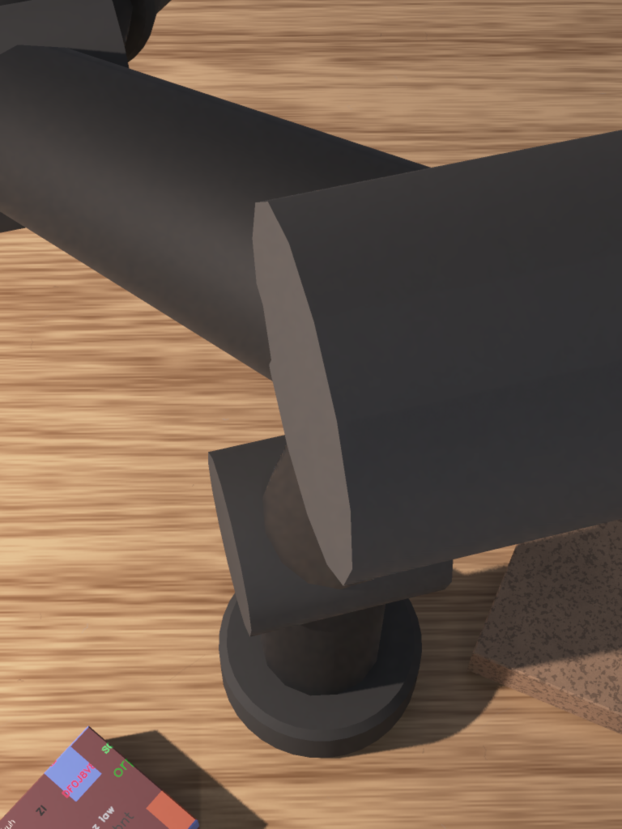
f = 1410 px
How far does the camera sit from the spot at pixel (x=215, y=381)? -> 79.2 centimeters
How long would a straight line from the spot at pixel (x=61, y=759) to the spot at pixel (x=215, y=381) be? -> 23.4 centimeters
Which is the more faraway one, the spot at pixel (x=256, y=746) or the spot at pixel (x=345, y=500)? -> the spot at pixel (x=256, y=746)
